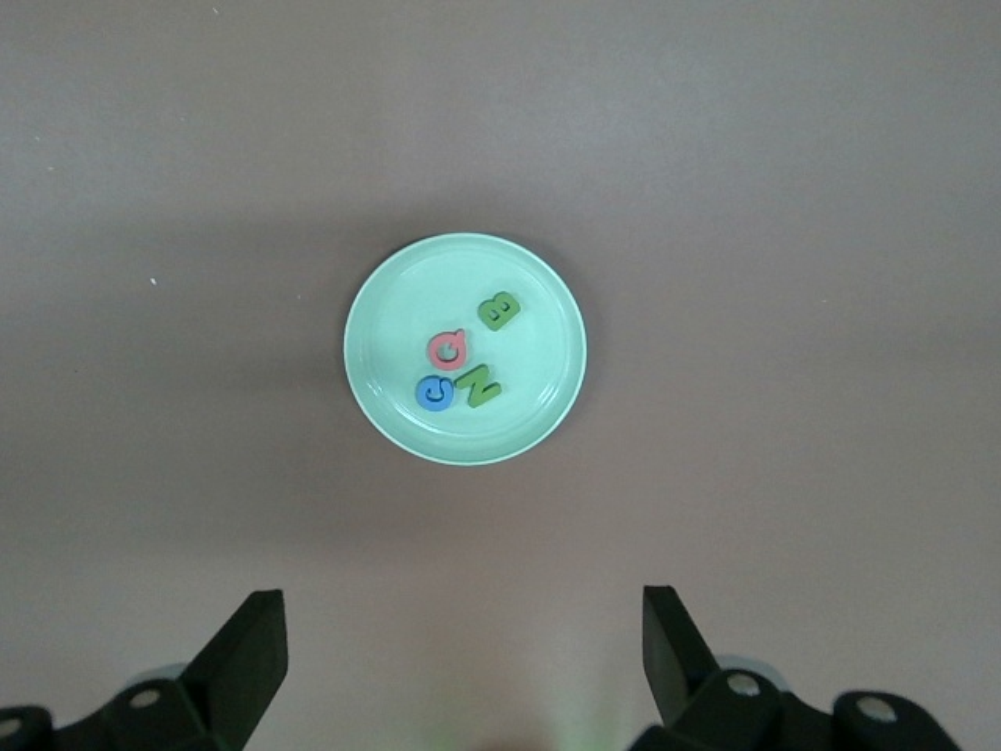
Prompt: At what distance from the camera does the mint green plate appear?
Response: 49.8 cm

Prompt: In the real world, how wide is the mint green plate?
Response: 19.6 cm

